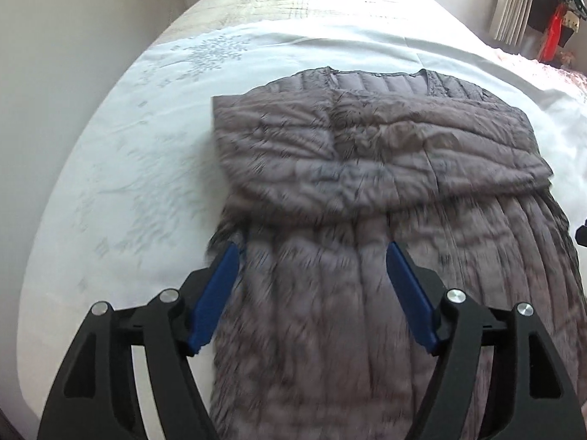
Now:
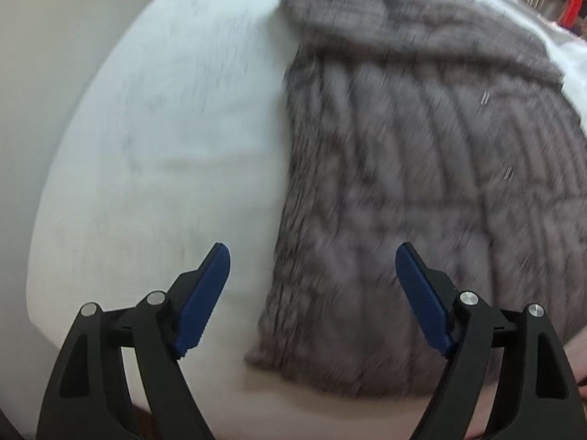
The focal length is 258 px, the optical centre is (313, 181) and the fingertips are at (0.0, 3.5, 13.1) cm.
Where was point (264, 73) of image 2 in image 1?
[192, 233]
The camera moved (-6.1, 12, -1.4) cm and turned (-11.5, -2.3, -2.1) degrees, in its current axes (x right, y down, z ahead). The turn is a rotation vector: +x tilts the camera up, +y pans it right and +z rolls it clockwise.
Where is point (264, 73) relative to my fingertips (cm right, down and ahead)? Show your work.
Same point in image 1: (192, 233)
Lens distortion: too large to triangulate
Estimated depth: about 27.0 cm
Right of the camera: about -5.5 cm
Down from the camera: about -12.2 cm
Offset = (right, down, depth) - fingertips = (-5.5, -12.2, 27.0) - (0.0, 3.5, 13.1) = (-5.5, -15.7, 13.9) cm
Between the fingers? no
